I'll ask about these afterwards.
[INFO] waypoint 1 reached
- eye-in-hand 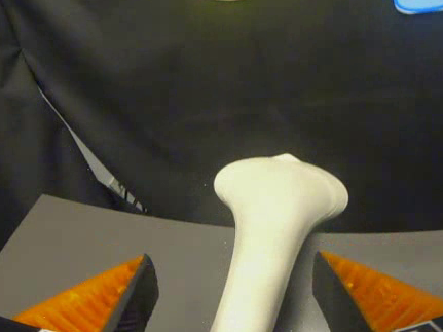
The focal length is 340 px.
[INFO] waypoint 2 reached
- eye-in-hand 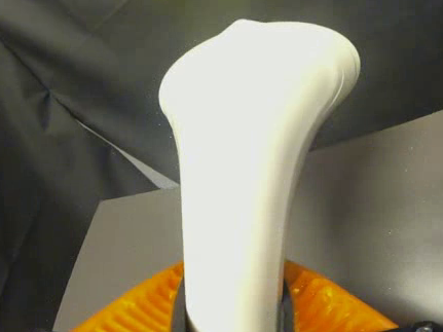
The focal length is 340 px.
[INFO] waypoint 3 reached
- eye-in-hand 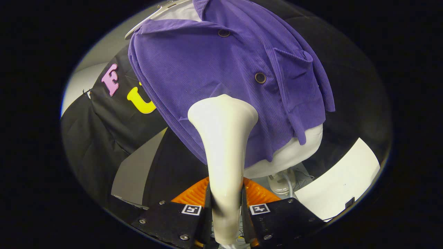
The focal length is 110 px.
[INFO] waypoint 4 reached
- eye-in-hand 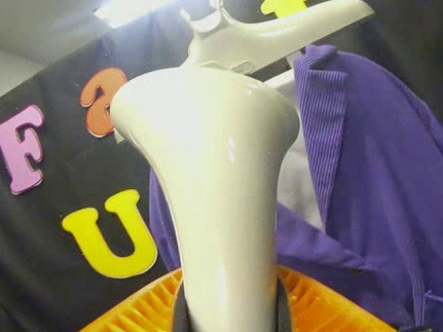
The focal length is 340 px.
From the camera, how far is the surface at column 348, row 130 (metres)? 0.29 m
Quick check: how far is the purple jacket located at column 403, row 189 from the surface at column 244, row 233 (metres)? 0.23 m
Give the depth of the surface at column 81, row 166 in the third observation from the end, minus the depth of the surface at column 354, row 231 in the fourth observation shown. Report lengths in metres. 0.68 m
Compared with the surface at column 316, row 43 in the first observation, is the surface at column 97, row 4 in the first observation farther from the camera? Yes
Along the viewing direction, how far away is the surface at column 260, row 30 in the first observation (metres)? 0.59 m
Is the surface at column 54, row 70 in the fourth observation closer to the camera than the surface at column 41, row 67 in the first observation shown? No
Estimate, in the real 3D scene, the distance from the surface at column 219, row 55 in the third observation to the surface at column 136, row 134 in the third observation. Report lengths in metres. 1.05 m
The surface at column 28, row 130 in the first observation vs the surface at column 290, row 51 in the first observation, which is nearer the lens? The surface at column 290, row 51 in the first observation
